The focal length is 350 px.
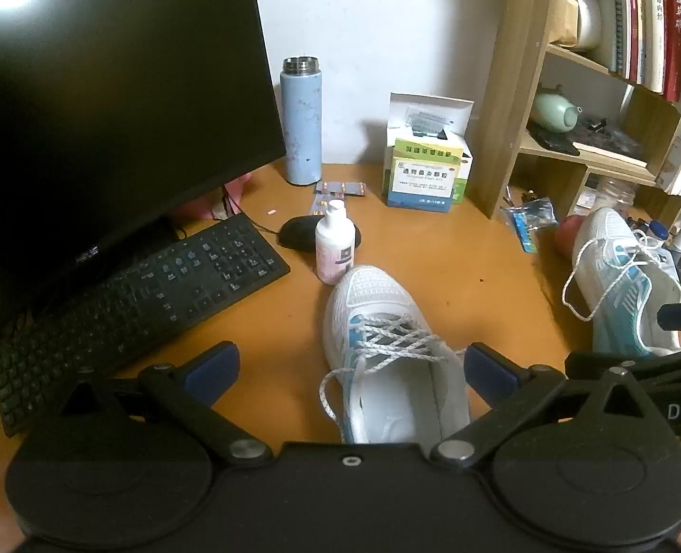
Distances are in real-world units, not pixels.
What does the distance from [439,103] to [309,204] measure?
0.27 m

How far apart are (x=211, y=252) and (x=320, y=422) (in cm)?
25.4

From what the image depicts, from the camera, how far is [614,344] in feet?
1.01

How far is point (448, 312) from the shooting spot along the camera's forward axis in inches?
16.15

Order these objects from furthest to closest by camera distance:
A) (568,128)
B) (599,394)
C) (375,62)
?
(375,62)
(568,128)
(599,394)

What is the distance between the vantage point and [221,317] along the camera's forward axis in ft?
1.31

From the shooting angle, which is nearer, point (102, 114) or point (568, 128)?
point (102, 114)

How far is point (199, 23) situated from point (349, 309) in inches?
13.49

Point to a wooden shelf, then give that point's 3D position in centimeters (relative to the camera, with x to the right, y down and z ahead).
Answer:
(586, 99), at (49.0, -35.0, 51.1)

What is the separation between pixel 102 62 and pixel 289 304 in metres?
0.34

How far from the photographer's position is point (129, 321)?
14.16 inches

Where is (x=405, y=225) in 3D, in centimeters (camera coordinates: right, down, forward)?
(9.8, -7.8, 52.4)

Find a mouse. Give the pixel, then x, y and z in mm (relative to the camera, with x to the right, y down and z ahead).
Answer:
[297,236], at (-58, -53, 471)

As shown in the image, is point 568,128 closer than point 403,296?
No

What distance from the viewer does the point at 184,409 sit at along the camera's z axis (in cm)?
6.9

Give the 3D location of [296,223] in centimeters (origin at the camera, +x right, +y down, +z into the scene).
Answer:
(-6.1, -7.3, 48.1)

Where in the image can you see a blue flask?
(301, 120)

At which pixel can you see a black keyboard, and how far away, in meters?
[127, 298], 0.375 meters

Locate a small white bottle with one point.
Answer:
(335,246)

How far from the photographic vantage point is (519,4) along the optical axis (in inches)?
13.50

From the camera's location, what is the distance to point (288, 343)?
37.9cm

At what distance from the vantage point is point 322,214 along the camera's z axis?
49.1 cm
